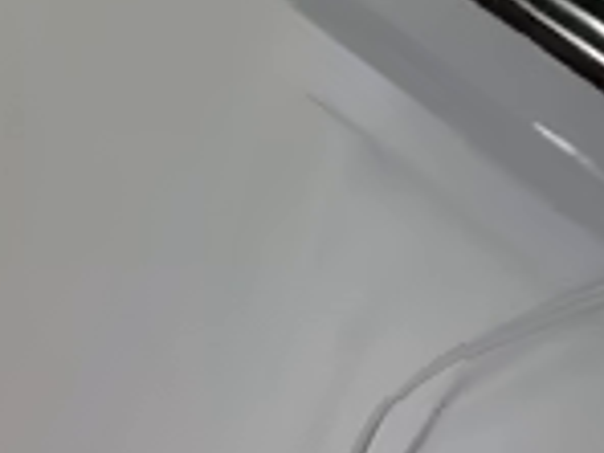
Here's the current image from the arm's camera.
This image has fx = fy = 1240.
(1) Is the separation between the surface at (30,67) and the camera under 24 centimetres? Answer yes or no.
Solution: no
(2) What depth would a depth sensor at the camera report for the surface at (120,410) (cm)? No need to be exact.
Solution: ~51 centimetres
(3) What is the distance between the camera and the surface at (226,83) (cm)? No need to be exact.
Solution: ~49 centimetres
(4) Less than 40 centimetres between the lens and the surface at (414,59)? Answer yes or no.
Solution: yes
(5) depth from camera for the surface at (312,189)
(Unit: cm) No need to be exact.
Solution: ~48 centimetres
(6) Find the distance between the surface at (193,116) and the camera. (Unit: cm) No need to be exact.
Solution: ~50 centimetres
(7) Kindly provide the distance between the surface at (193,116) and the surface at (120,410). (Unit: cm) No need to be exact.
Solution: ~12 centimetres
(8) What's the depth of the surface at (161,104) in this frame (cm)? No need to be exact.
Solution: ~51 centimetres
